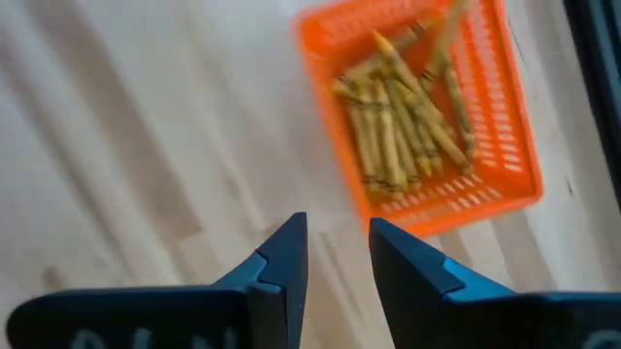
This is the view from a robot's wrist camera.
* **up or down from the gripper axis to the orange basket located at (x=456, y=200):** down
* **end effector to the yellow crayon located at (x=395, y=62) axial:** 126 mm
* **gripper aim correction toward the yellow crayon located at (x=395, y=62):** 43 mm right; 53 mm up
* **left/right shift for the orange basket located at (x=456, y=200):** 85 mm right
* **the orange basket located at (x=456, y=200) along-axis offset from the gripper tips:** 98 mm
